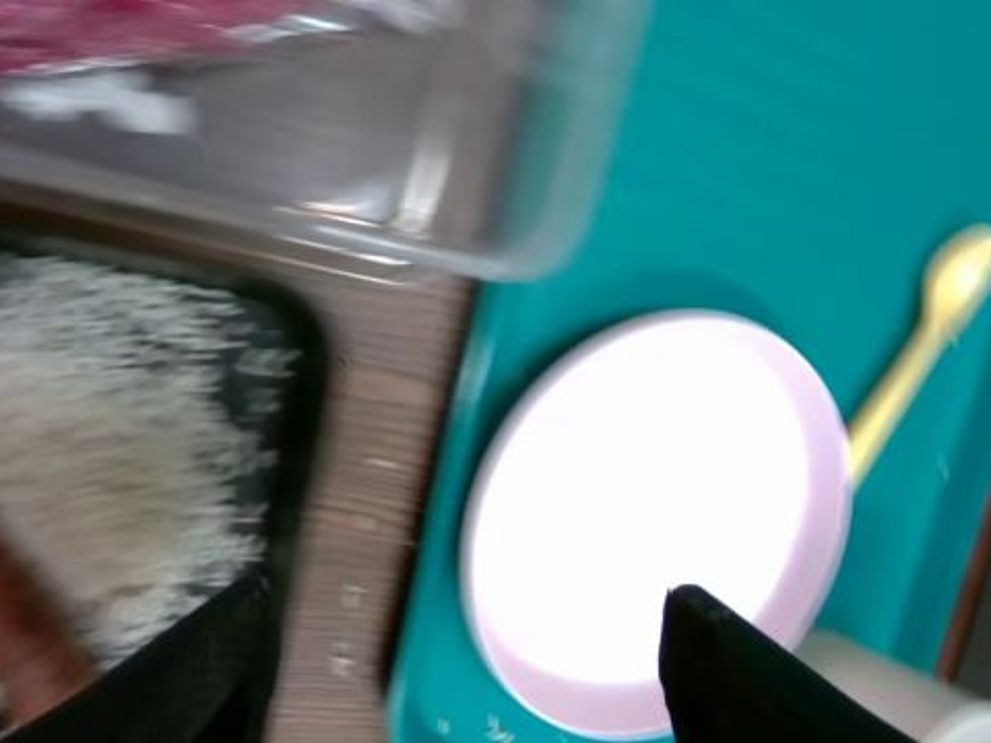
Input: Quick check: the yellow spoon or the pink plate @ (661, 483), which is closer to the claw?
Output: The pink plate
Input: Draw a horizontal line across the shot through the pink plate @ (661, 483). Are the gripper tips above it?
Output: No
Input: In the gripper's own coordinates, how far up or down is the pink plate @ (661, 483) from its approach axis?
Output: Down: 4.0 inches
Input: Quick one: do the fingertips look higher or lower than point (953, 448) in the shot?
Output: Lower
